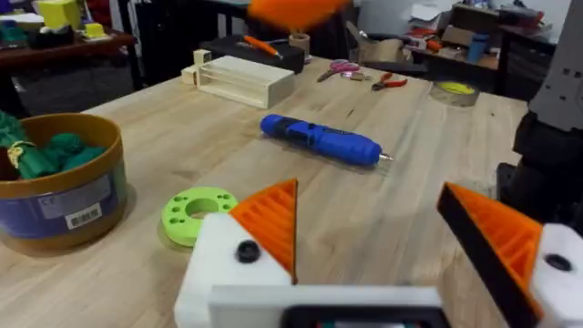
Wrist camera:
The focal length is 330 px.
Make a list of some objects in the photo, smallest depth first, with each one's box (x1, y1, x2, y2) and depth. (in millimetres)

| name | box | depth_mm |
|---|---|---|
| brown round tub | [0, 114, 127, 253] | 315 |
| green cord bundle | [0, 110, 58, 179] | 345 |
| green plastic ring | [161, 187, 238, 247] | 370 |
| green cord bundle | [43, 133, 106, 171] | 373 |
| blue electric screwdriver | [261, 114, 394, 166] | 501 |
| wooden box | [196, 56, 294, 108] | 667 |
| tape roll | [430, 81, 479, 107] | 761 |
| orange pen | [243, 36, 283, 59] | 800 |
| black case | [201, 36, 304, 74] | 815 |
| red pliers | [372, 72, 407, 91] | 842 |
| tape roll | [289, 33, 310, 58] | 921 |
| pink scissors | [317, 59, 360, 82] | 933 |
| yellow plastic block | [85, 23, 107, 38] | 1414 |
| blue cup | [466, 34, 489, 64] | 1818 |

